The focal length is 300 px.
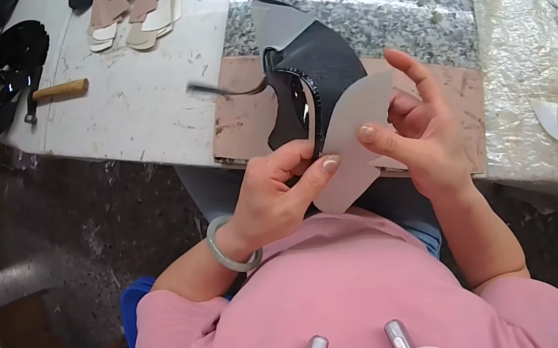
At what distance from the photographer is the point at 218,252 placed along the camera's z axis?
298 mm

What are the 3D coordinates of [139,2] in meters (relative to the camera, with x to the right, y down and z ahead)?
(-0.271, -0.312, 0.455)

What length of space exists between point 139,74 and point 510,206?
1.347m

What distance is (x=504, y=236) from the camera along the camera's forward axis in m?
0.272

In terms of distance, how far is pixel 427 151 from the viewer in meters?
0.222

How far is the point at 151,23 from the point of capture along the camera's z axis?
0.457m

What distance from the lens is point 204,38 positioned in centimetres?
44.9

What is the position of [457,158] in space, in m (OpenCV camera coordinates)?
(0.150, -0.011, 0.223)

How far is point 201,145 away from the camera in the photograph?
1.498 feet

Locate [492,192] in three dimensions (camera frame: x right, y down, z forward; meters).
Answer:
(0.857, 0.087, 1.000)

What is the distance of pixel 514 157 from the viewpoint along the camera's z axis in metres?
0.353

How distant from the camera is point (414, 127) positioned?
25.9 centimetres

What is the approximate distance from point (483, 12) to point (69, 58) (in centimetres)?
80.9

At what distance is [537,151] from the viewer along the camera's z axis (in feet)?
1.124
